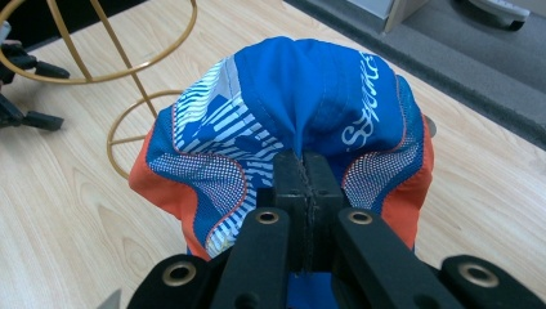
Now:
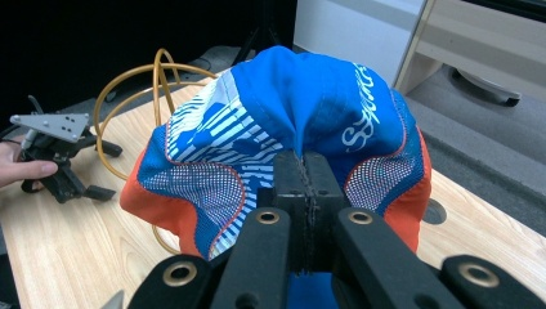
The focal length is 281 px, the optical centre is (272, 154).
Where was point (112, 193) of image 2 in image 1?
[60, 121]
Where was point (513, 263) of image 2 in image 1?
[503, 175]
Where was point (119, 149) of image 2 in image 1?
[65, 74]
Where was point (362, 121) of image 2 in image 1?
moved
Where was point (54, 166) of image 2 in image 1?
out of view
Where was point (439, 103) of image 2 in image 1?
[437, 30]
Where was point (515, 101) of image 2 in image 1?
[520, 23]
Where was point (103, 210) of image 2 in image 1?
[52, 141]
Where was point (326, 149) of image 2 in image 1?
moved
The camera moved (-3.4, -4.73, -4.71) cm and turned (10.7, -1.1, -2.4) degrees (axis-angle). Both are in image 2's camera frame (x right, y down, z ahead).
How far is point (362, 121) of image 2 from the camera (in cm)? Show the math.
In image 1: it moved, so can't triangulate
Depth ≈ 11.8 cm
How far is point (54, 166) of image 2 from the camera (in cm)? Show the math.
In image 1: out of view, so can't triangulate
Depth ≈ 37.8 cm
